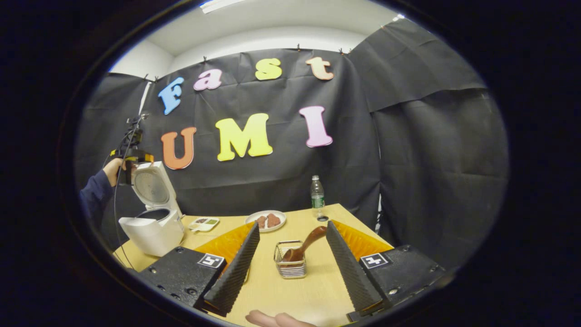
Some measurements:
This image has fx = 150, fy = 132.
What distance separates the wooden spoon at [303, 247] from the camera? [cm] In camera coordinates, the wooden spoon at [303, 247] has a depth of 29.4 centimeters.
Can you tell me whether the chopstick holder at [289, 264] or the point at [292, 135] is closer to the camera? Out of the chopstick holder at [289, 264] and the point at [292, 135], closest to the camera is the chopstick holder at [289, 264].
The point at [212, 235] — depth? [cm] Measured from the camera, the point at [212, 235] is 52.6 centimeters away.
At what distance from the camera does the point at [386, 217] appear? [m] Measured from the camera, the point at [386, 217] is 0.839 meters away.
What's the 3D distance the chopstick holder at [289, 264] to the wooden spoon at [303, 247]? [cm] A straight line from the chopstick holder at [289, 264] to the wooden spoon at [303, 247] would be 6.8 centimeters long.
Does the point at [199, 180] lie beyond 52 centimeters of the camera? yes
